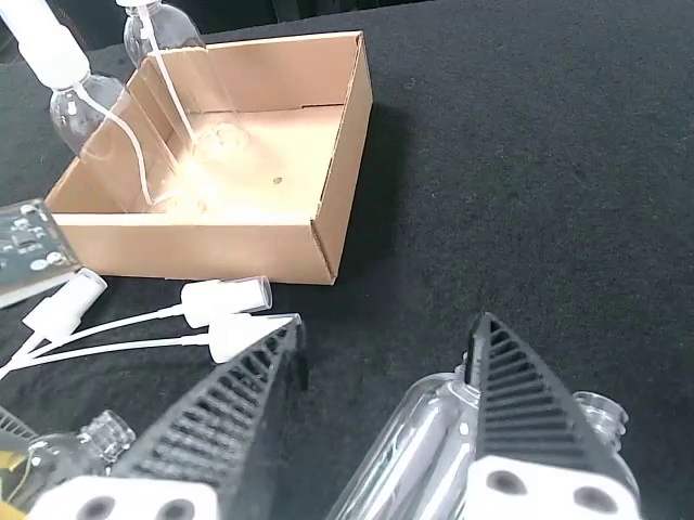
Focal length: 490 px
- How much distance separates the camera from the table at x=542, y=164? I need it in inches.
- Approx. 12.3 in.
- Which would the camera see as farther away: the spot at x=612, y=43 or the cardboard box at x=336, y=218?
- The spot at x=612, y=43.
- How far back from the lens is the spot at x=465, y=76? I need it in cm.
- Approx. 37.5 cm.
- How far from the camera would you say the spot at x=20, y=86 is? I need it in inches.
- Approx. 19.1 in.
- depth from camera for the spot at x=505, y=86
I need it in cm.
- Approx. 36.1 cm.
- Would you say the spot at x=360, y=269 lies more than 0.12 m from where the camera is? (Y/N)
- Y.
